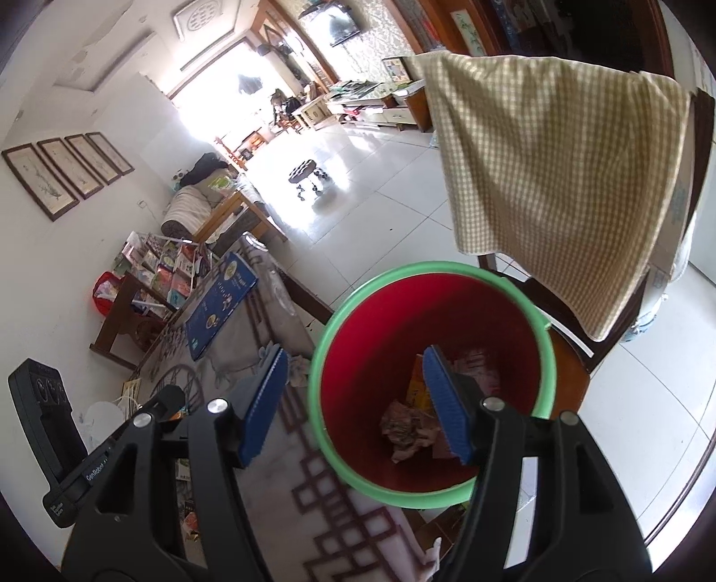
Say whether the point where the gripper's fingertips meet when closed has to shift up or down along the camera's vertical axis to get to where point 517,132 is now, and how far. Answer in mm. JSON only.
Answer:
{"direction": "up", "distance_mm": 235}

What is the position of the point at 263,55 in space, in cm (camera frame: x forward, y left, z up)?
(336.3, 159.3, 390.8)

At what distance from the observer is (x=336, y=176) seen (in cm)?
247.9

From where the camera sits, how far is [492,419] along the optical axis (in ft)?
0.22

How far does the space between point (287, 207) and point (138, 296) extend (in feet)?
6.06

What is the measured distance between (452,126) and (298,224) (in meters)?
2.07

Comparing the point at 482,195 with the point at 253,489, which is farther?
the point at 482,195

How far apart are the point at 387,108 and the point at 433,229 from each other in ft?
5.18

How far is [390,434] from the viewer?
0.31 m

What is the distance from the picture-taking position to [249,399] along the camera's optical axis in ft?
0.26

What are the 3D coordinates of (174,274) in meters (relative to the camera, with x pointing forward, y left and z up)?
(1.445, 1.128, 0.045)

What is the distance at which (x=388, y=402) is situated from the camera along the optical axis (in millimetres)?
363

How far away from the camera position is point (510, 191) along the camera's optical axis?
35.8 cm

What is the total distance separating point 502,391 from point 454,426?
0.30 meters

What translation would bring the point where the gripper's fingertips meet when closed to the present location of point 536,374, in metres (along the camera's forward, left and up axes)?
(0.068, -0.160, -0.047)

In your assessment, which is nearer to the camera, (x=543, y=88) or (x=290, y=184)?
(x=543, y=88)

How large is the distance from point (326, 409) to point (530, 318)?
0.22 m

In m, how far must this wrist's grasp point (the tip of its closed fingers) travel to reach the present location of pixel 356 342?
0.21

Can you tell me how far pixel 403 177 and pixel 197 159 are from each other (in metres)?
2.82

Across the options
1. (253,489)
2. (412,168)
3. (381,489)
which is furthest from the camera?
(412,168)

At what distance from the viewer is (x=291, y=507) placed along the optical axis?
9.88 inches

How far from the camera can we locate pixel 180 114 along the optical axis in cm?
249.1

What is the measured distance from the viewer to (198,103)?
3.51 meters

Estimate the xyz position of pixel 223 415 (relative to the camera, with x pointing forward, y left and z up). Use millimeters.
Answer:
(68, 39, -40)

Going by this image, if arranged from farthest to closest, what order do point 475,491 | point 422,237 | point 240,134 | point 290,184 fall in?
point 240,134, point 290,184, point 422,237, point 475,491

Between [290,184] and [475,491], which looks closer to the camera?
[475,491]

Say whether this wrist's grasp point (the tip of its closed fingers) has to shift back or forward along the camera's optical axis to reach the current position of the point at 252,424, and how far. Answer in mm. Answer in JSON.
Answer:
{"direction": "back", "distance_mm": 58}
